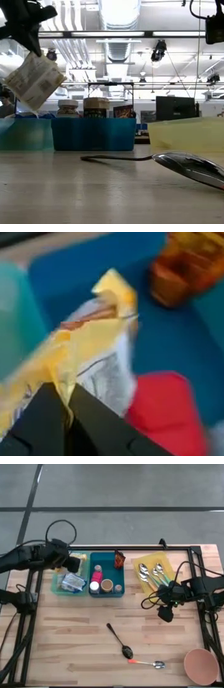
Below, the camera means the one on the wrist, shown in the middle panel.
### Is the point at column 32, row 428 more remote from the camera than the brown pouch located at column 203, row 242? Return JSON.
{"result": false}

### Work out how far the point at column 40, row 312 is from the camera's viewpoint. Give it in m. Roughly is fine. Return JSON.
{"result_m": 0.31}

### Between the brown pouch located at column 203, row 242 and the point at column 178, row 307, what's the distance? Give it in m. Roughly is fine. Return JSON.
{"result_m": 0.09}

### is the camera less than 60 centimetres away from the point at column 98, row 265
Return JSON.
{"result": true}

